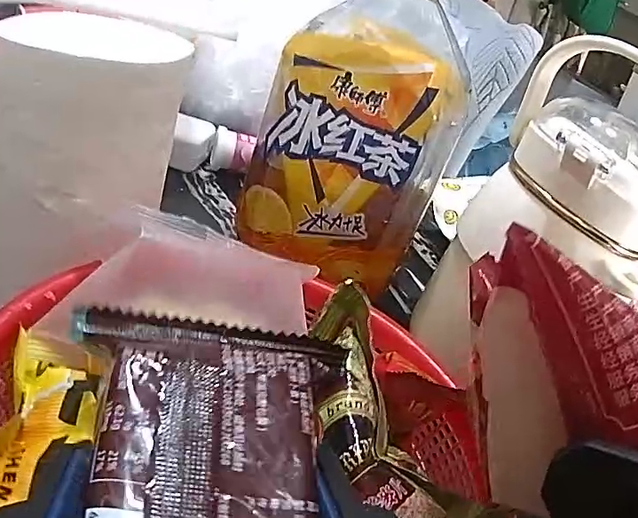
Q: Which of the red packet at pixel x=591, y=359 and the yellow packet at pixel x=23, y=421 is at the front, depth-wise?
A: Should be the red packet.
Q: Please estimate how far the point at x=215, y=499 lies from the red packet at pixel x=591, y=359. A rough figure will do.
A: Close to 7 cm.
Q: Measured from the camera, is the iced tea bottle at pixel x=351, y=137 farther than the white paper roll at pixel x=85, y=146? Write 1 for yes and 0 for no.
A: 1
Q: What's the distance from my viewpoint to the point at x=215, y=499? A rough figure will do.
A: The camera is 9 cm from the point at x=215, y=499.
Q: which of the point at x=566, y=244 and the dark brown snack packet at pixel x=200, y=501 does the camera see from farther away
A: the point at x=566, y=244
Q: What is the distance between the yellow packet at pixel x=23, y=421 and the dark brown snack packet at pixel x=200, y=501, measured point to point? A rough figure will do.
A: 6 cm
Q: Does the gap between the lens and the point at x=232, y=3 exceed 20 cm? Write 1 for yes and 0 for no.
A: 1
